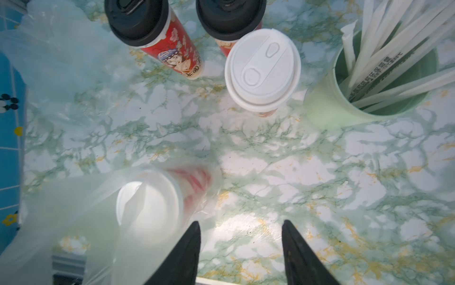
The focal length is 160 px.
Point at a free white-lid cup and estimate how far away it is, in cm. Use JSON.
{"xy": [263, 67], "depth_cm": 17.8}
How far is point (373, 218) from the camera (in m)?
0.311
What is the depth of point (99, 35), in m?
0.418
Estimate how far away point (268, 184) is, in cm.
34.3
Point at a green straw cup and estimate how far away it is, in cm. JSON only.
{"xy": [330, 112], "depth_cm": 23.5}
